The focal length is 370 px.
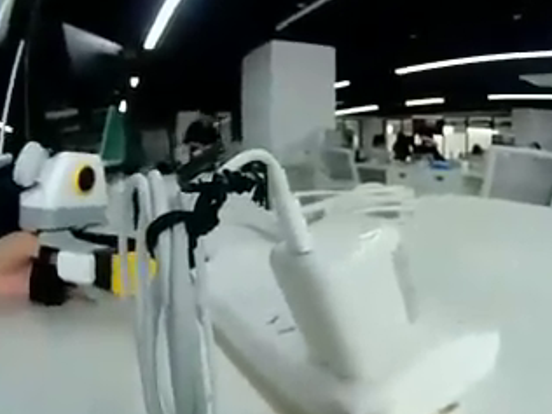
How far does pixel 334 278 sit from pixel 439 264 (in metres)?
0.248

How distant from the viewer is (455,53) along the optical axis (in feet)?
13.746

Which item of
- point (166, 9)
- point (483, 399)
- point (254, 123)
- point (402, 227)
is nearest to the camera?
point (483, 399)

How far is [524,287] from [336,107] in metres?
5.302

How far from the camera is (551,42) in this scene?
3162 mm

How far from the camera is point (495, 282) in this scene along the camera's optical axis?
264 mm

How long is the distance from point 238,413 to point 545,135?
514.1cm

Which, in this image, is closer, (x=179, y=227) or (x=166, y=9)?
(x=179, y=227)

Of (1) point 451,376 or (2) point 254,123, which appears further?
(2) point 254,123

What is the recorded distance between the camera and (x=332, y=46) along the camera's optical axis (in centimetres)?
500.3

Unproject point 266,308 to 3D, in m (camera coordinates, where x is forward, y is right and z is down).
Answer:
(0.212, -0.006, 0.059)

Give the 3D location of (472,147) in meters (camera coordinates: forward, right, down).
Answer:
(4.480, 2.587, -0.898)

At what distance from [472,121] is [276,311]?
5193 millimetres

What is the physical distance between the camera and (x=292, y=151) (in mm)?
4811

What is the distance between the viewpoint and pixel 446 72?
456.7 cm

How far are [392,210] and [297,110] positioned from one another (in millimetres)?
4481

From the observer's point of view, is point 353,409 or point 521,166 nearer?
point 353,409

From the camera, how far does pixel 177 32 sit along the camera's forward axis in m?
4.467

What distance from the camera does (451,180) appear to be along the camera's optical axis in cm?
237.4

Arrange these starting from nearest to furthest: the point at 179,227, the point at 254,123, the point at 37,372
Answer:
the point at 179,227, the point at 37,372, the point at 254,123

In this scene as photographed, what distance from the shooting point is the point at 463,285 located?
0.262 m

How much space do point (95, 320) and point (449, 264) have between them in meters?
0.310

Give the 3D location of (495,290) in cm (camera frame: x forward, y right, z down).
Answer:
(24.5, 16.8, 6.1)
